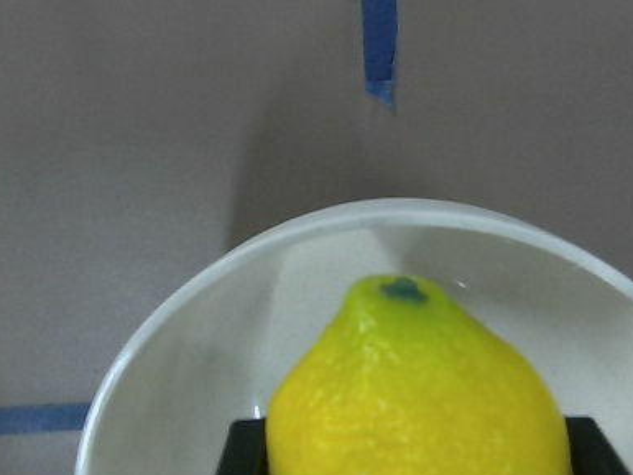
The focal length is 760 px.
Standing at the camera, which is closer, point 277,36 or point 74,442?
point 277,36

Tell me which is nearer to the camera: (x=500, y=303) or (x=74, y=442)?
(x=500, y=303)

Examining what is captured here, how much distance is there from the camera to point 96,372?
0.833ft

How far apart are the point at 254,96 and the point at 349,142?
0.100ft

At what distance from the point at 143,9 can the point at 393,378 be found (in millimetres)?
129

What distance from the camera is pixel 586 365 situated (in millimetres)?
227

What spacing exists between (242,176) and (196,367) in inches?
2.21

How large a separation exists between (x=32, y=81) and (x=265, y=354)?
0.105m

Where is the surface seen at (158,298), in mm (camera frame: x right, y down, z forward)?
(-49, 19, 243)

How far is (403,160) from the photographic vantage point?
22.2cm

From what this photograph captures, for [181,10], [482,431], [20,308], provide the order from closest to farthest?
1. [482,431]
2. [181,10]
3. [20,308]

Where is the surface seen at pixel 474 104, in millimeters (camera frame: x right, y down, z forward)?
(45, -38, 215)

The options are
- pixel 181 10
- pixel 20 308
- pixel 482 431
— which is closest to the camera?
pixel 482 431

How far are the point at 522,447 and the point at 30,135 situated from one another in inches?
6.47

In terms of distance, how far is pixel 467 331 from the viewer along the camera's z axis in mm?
154

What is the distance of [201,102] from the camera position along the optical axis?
0.721ft

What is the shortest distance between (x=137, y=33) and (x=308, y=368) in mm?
113

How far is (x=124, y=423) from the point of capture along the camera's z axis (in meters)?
0.190

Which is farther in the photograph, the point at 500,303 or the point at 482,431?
the point at 500,303

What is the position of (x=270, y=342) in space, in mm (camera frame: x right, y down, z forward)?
(-14, 31, 232)

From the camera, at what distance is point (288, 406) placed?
0.492 feet

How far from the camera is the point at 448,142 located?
219 millimetres

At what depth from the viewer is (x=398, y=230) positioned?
0.729 ft
